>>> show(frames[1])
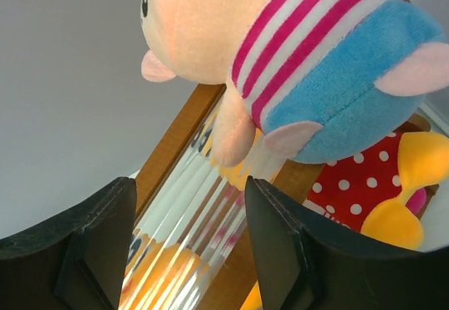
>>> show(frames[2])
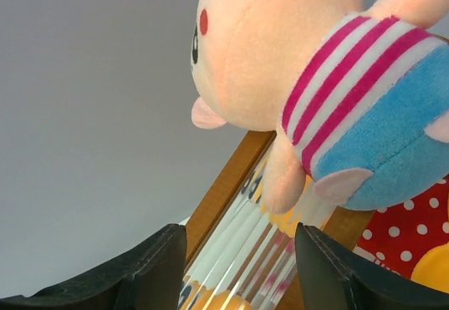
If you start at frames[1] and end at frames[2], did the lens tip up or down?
up
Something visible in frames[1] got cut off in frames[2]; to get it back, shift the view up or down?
down
